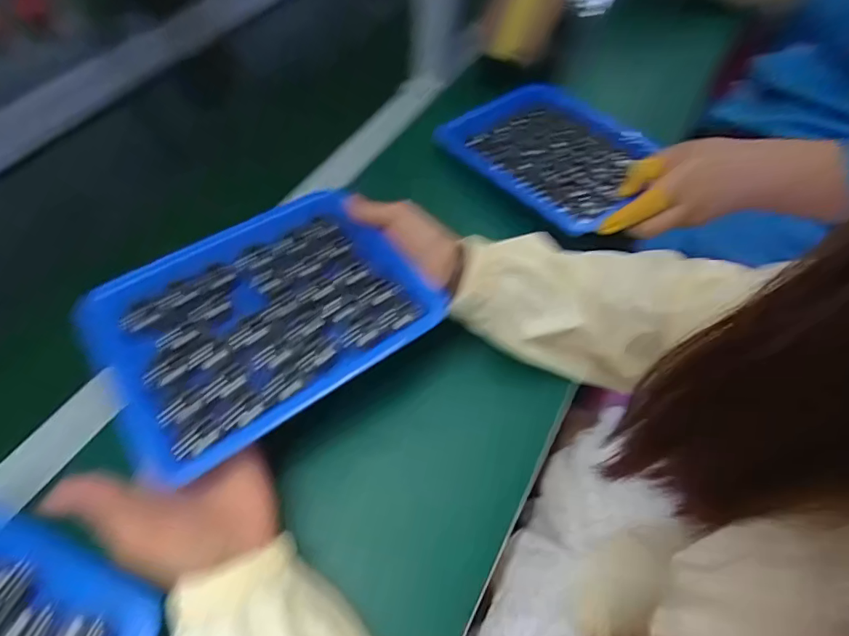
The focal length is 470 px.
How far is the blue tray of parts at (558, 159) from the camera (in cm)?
53.1
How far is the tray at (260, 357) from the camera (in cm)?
34.7
